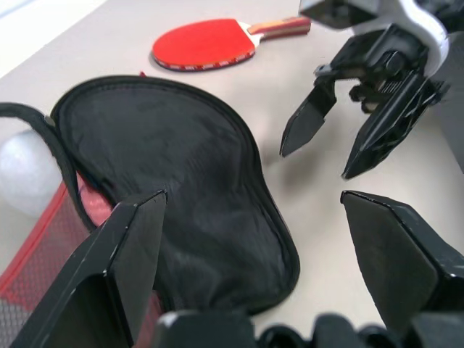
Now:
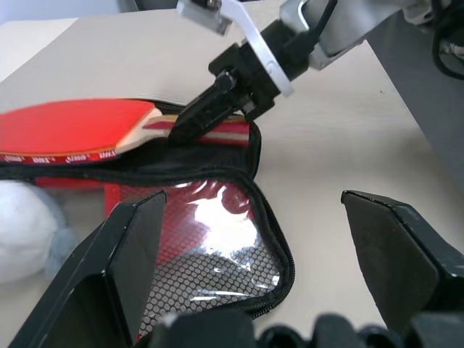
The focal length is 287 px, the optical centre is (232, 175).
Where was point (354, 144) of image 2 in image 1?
hidden
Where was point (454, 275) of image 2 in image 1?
on the gripper
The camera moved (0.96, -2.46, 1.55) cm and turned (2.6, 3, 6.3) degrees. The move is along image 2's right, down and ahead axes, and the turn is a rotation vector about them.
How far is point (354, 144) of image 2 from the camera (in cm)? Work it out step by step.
Match in image 1: hidden, so can't triangulate
Depth by eye ≈ 29.2 cm
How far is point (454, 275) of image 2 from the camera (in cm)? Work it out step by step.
Match in image 1: it moves with the camera, so can't triangulate
Depth by eye ≈ 5.7 cm
